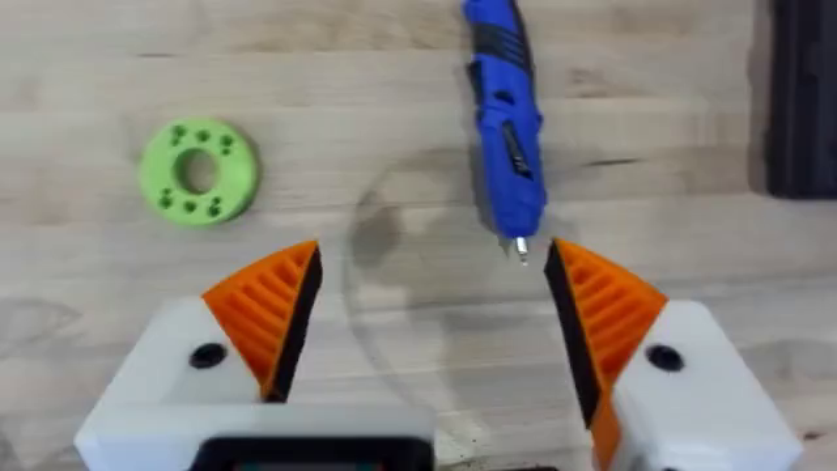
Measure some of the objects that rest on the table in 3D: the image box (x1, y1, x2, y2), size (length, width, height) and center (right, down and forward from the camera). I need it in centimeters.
1. green plastic ring: [140, 118, 259, 226]; [9.0, 8.3, 2.2]; [-17.6, -5.1, 39.3] cm

